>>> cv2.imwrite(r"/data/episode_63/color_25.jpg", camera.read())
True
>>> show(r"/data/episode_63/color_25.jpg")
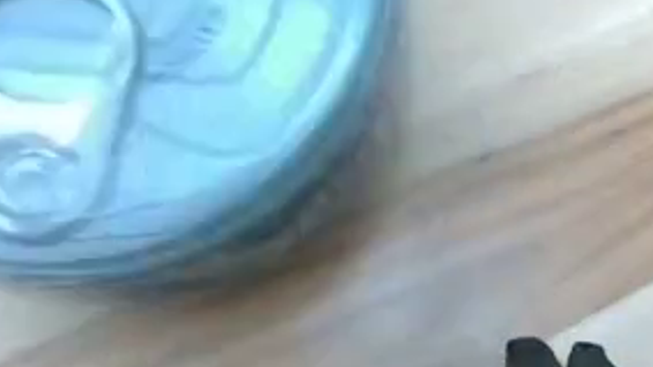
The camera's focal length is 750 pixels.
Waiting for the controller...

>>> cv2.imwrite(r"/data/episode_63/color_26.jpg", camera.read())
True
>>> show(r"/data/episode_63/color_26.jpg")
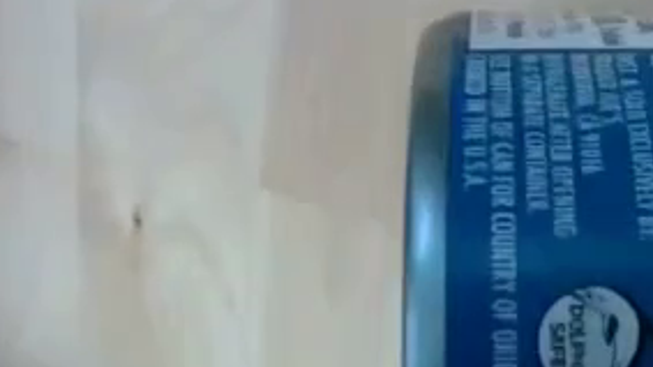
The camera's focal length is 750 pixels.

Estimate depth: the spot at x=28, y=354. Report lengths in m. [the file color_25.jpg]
About 0.128 metres.
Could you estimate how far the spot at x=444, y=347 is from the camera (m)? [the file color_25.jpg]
About 0.122 metres.
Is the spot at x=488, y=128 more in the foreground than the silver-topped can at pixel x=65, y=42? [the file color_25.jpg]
No.
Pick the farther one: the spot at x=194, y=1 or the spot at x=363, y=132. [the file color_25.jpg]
The spot at x=363, y=132.
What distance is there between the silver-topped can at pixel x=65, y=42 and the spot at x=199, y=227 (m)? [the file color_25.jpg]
About 0.031 metres.
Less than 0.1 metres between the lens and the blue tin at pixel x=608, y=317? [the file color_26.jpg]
Yes.
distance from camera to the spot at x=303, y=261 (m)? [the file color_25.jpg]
About 0.129 metres.
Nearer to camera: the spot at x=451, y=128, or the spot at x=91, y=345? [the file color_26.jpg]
The spot at x=451, y=128.
